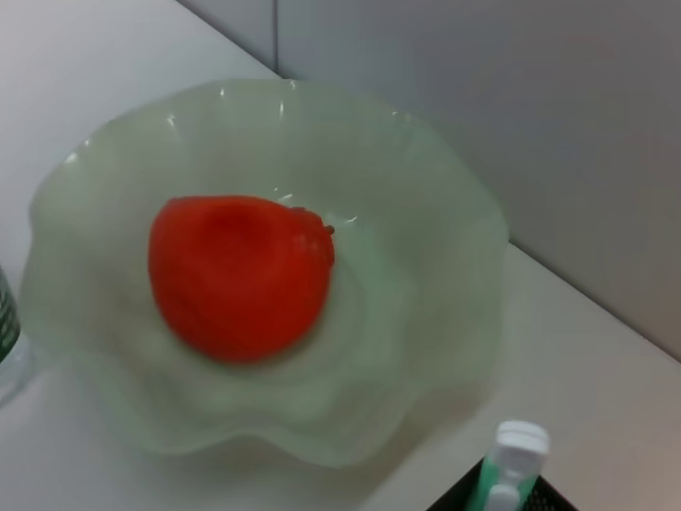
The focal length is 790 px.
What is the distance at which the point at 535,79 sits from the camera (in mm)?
362

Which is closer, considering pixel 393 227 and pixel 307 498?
pixel 307 498

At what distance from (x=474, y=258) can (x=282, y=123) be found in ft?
0.416

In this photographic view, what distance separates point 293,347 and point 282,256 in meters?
0.054

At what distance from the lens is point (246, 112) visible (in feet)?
1.370

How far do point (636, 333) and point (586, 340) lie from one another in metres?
0.027

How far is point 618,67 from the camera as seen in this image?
327 millimetres

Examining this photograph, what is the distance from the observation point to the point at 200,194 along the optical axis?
414 mm

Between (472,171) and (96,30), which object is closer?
(472,171)

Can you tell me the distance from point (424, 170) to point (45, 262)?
0.183 metres

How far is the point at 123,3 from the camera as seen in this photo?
54.9 cm

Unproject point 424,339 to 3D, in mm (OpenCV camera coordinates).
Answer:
(40, 39, 373)

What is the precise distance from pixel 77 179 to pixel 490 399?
0.715 ft

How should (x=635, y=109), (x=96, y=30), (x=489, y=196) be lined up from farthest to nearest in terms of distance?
1. (x=96, y=30)
2. (x=489, y=196)
3. (x=635, y=109)

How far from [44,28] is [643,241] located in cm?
39.5

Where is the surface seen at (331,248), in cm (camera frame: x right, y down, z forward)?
(-0.5, -0.4, 39.0)

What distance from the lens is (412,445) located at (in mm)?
356

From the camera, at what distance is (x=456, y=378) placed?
1.178 ft

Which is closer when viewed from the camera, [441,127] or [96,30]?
[441,127]

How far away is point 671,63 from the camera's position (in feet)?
1.015

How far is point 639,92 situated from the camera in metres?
0.326

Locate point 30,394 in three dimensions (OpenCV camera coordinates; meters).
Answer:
(-0.139, 0.063, 0.363)

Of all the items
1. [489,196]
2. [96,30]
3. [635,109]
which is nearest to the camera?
[635,109]
